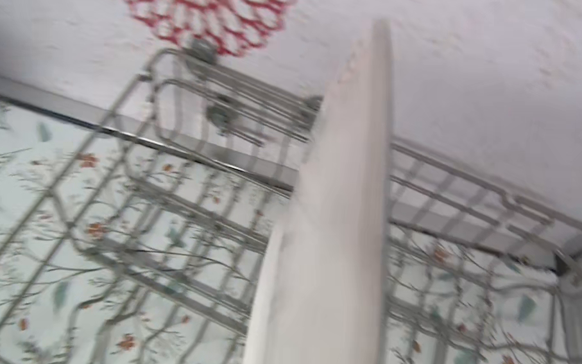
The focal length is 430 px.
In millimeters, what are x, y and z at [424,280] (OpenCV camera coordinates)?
(128, 92, 427)

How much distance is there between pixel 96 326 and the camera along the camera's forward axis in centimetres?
33.6

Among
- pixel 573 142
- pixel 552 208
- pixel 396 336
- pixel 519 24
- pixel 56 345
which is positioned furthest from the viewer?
pixel 552 208

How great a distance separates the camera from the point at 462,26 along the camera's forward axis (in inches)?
14.15

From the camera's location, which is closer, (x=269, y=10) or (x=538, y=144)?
(x=269, y=10)

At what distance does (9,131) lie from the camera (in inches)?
16.49

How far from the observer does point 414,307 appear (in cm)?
40.8

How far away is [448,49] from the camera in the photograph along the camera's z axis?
375 mm

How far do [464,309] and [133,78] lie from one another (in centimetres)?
39.9

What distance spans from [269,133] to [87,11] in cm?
20.3

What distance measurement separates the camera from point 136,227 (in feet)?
1.282

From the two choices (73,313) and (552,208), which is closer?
(73,313)

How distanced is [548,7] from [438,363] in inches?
10.82

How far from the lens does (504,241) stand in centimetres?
47.5

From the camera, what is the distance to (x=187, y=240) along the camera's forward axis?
15.59 inches

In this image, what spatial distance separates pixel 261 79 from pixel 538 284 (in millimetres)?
341

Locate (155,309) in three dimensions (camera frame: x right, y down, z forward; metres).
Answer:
(-0.118, 0.104, 0.354)

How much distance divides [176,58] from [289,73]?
11.0 centimetres

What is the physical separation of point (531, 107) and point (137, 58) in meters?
0.369

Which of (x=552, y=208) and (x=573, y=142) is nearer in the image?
(x=573, y=142)

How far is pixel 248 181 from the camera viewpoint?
17.51 inches

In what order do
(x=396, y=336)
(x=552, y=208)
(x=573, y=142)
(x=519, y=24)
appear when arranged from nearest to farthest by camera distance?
(x=519, y=24) → (x=396, y=336) → (x=573, y=142) → (x=552, y=208)

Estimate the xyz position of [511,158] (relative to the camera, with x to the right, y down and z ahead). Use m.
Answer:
(0.211, -0.018, 0.443)
